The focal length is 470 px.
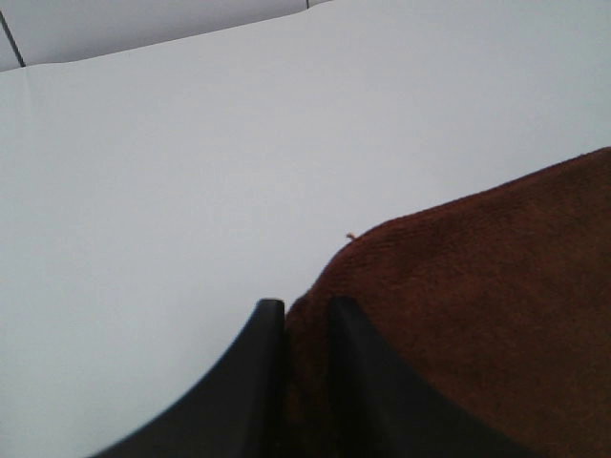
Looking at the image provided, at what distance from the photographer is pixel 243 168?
1.153 feet

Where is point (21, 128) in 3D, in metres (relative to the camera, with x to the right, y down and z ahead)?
(-0.260, -0.074, 0.439)

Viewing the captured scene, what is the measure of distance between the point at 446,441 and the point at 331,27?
0.584 meters

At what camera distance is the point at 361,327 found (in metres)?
0.099

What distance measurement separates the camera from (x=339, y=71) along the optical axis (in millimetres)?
478

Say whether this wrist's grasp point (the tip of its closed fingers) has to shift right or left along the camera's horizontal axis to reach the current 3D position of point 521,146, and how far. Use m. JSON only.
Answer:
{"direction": "right", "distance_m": 0.155}

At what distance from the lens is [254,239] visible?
28.7 centimetres

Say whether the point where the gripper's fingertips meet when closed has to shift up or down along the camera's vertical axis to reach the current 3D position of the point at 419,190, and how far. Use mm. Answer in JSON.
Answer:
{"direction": "up", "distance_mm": 43}

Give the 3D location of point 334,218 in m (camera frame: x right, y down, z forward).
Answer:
(0.019, 0.007, 0.295)

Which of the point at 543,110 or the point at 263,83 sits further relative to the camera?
the point at 263,83

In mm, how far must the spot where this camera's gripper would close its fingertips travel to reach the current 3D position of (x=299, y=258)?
151

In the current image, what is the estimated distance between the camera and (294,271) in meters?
0.264

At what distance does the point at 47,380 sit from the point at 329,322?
178mm

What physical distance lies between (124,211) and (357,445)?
28.1 centimetres

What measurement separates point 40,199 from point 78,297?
117 millimetres

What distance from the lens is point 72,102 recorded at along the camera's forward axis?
0.476 metres

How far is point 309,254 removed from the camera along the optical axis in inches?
10.75

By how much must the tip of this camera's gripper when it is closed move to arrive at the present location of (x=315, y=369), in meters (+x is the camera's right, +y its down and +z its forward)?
(0.003, 0.008, -0.006)

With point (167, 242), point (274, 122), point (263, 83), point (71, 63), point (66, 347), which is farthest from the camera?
point (71, 63)

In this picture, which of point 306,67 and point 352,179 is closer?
point 352,179

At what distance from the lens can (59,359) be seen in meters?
0.232

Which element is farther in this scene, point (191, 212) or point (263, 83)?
point (263, 83)

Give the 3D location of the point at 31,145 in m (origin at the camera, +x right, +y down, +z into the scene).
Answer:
(-0.235, -0.054, 0.412)

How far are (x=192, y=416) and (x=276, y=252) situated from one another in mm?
208

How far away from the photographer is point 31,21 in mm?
564

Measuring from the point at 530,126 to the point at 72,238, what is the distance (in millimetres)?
334

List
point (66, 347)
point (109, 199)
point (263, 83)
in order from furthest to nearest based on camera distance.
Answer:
point (263, 83)
point (109, 199)
point (66, 347)
